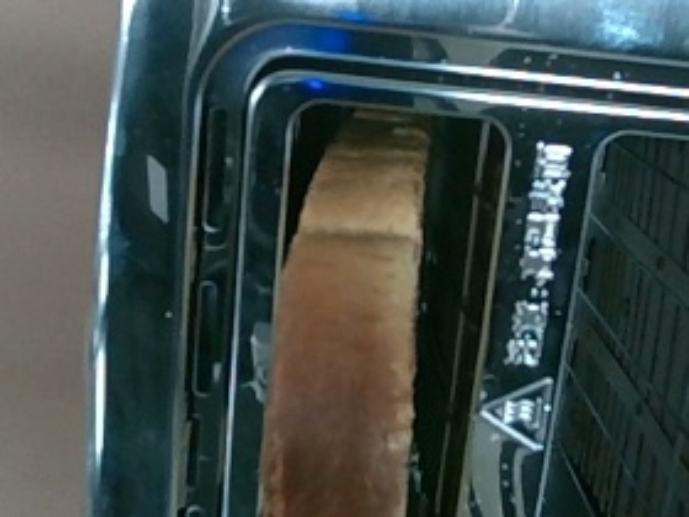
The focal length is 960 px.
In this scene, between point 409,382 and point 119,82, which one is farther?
point 119,82

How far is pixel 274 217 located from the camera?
162 millimetres

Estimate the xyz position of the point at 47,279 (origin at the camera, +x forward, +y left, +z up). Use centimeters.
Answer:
(35.7, 10.8, -0.7)

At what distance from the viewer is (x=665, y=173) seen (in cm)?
18.2

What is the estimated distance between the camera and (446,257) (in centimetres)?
17.2

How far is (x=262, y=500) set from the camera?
12.7 centimetres

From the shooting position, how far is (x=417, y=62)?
154mm

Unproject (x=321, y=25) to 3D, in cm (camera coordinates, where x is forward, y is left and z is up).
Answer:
(15.1, 0.4, 3.8)

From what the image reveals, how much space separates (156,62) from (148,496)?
0.253ft

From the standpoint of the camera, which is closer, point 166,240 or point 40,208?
point 166,240

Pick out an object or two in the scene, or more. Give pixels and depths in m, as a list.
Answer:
- bread slice (340, 375): 0.123 m

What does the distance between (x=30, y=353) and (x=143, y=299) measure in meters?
0.218

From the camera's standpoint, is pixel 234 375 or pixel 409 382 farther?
pixel 234 375

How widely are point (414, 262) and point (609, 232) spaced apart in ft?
0.248

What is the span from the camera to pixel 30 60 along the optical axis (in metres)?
0.332

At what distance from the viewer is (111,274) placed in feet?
0.542

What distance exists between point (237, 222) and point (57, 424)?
24.2cm

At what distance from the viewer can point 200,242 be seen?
16.3 cm
